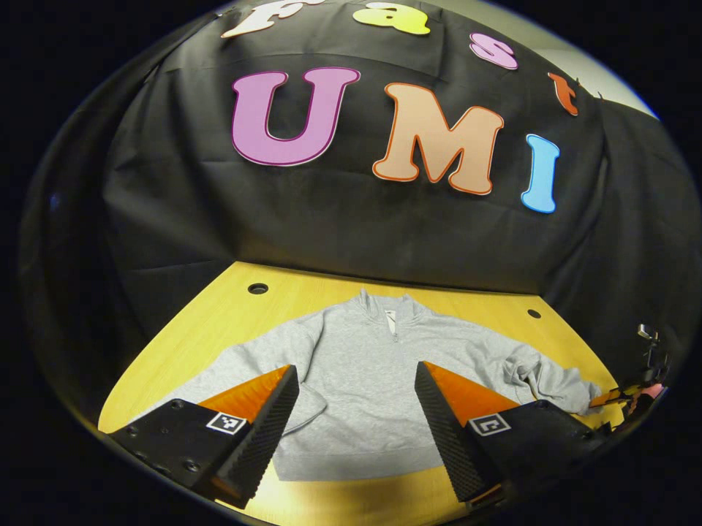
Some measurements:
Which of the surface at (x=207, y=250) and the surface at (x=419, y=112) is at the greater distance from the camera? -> the surface at (x=207, y=250)
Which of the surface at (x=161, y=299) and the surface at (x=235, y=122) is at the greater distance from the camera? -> the surface at (x=161, y=299)
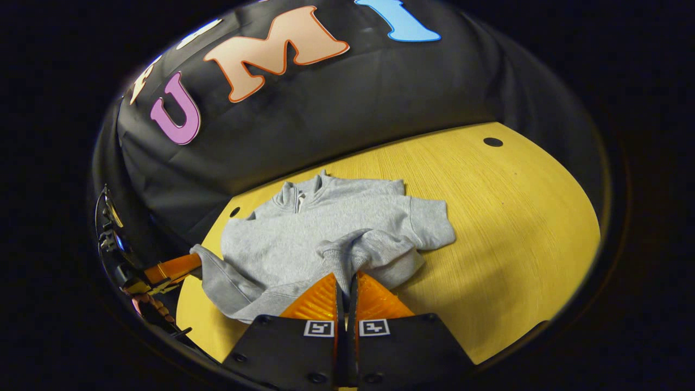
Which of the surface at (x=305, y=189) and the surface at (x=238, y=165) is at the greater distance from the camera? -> the surface at (x=238, y=165)
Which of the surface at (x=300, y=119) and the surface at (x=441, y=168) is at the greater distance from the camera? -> the surface at (x=300, y=119)
